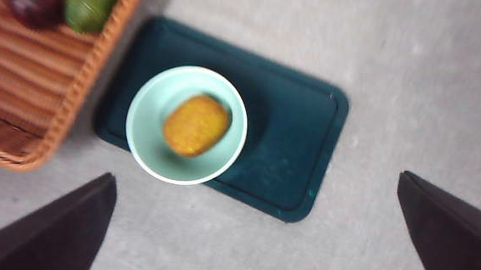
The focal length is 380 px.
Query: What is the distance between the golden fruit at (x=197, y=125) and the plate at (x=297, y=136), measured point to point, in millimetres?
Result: 117 mm
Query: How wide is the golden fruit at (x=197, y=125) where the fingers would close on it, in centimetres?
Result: 6.8 cm
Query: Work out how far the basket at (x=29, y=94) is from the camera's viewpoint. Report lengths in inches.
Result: 17.4 in
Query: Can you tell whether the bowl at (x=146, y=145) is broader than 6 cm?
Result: Yes
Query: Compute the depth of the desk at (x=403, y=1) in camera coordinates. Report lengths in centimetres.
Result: 48.3 cm
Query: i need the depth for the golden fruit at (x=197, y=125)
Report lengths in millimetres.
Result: 399 mm
